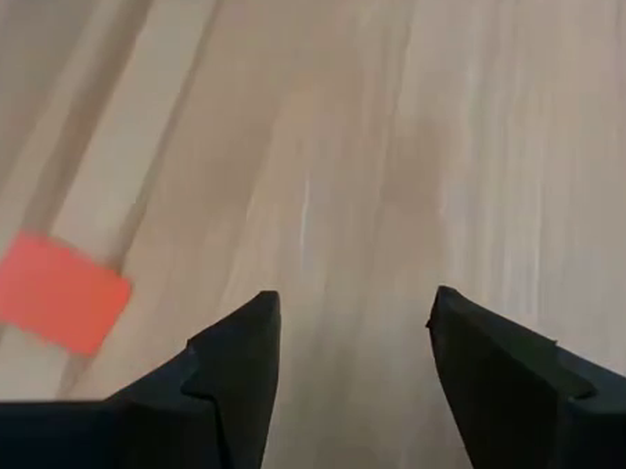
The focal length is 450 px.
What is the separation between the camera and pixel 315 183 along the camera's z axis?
0.157 m

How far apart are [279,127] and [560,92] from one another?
9.7cm

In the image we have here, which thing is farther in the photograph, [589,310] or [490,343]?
[589,310]

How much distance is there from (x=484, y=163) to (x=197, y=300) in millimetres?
103

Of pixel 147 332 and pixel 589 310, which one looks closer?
pixel 589 310

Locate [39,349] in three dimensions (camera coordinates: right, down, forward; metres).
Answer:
(-0.102, 0.043, 0.169)

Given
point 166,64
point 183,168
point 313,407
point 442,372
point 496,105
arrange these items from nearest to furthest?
point 442,372
point 313,407
point 496,105
point 183,168
point 166,64

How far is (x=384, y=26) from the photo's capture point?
17.7 centimetres

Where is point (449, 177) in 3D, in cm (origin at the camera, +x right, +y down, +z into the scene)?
(4.3, -1.8, 14.1)

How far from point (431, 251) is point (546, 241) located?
31mm

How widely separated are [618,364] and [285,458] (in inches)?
3.42

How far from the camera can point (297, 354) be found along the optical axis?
134mm

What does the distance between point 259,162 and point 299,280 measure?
0.052 meters

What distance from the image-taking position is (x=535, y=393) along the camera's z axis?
6.5 centimetres

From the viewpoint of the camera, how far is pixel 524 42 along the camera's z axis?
15.2cm

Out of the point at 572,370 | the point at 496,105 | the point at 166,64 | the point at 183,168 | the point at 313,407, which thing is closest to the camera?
the point at 572,370

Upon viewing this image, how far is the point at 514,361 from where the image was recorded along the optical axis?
71 mm

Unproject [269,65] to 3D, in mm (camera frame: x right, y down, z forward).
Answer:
(-18, -72, 191)

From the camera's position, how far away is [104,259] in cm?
17.6

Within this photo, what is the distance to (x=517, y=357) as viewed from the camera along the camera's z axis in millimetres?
73

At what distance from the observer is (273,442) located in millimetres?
125

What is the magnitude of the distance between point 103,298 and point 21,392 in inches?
1.90

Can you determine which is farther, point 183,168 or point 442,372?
point 183,168
